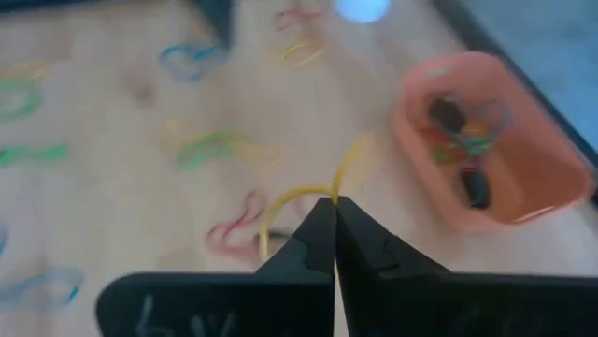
The distance from the camera to the point at (562, 232) is 37.1 cm.
Of the point at (425, 159) and the point at (201, 315), the lower depth value goes to the point at (201, 315).
The distance from the camera to the point at (422, 173) comes out to 34.8 cm.
The estimated distance from the point at (358, 175) to the point at (422, 173) is 7.4 cm.
The 3D distance between the point at (562, 232) and the point at (392, 170) comes to 22.1 cm.
The point at (392, 170) lies at roughly 38.3 cm from the camera.
The point at (59, 149) sits 34.6 cm from the camera.
The picture puts the point at (358, 175) at a depth of 37.5 cm.
